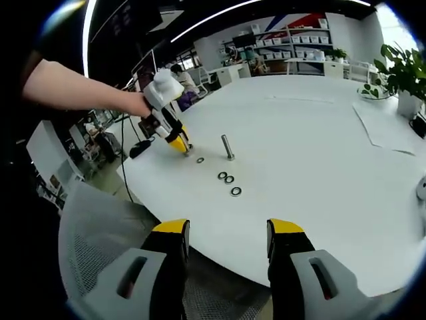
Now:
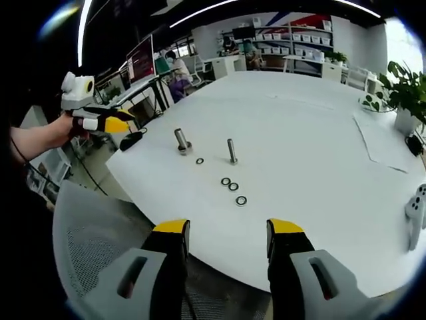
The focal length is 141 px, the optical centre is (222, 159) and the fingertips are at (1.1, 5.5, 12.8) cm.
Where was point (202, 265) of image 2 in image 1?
[206, 260]
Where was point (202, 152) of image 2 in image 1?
[202, 152]
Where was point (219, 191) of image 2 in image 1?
[216, 185]
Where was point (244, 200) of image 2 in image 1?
[239, 190]
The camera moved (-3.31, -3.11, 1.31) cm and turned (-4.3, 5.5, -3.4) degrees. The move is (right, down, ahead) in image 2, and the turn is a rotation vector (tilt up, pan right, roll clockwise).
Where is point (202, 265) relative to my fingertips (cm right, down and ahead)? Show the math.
Match in image 1: (206, 260)
Lens distortion: too large to triangulate
Estimated depth ≈ 16.7 cm
Right of the camera ≈ -3.1 cm
Down from the camera ≈ 16.1 cm
Offset = (right, down, depth) − fingertips = (-3.1, 16.1, 16.7) − (1.1, 5.5, 12.8) = (-4.2, 10.6, 3.9) cm
If I closed now, would that point be between the fingertips? no
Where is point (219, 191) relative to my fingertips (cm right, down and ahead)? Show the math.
Match in image 1: (216, 185)
Lens distortion: small
Without the rotation = (216, 185) rotated by (4.3, -5.5, 3.4) degrees = (201, 174)
Parallax in x = 201 − 219 = -18 px
Pixels from centre = 201 − 222 = -21 px
Depth = (focal length × move right − pixels from centre × move ahead) / parallax = (141 × (-3.31) − (-21) × 1.31) / (-18) = (-466.71 − (-27.51)) / (-18) = -439.2 / (-18) = 24.4 cm
Right of the camera ≈ -0.6 cm
Down from the camera ≈ 5.7 cm
Offset = (right, down, depth) − fingertips = (-0.6, 5.7, 24.4) − (1.1, 5.5, 12.8) = (-1.7, 0.2, 11.6) cm
If I closed now, would that point be between the fingertips? no
